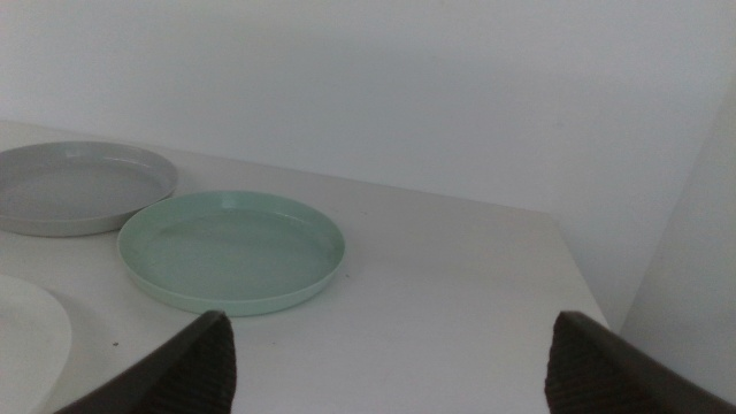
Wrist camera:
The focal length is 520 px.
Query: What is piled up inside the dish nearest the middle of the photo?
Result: Nothing is piled up in it; that dish is empty.
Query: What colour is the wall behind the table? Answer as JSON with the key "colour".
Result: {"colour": "white"}
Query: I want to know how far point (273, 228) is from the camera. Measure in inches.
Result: 19.8
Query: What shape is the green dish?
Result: Round and shallow
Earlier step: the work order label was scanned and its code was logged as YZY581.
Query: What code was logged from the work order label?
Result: The code logged from the work order label was YZY581.
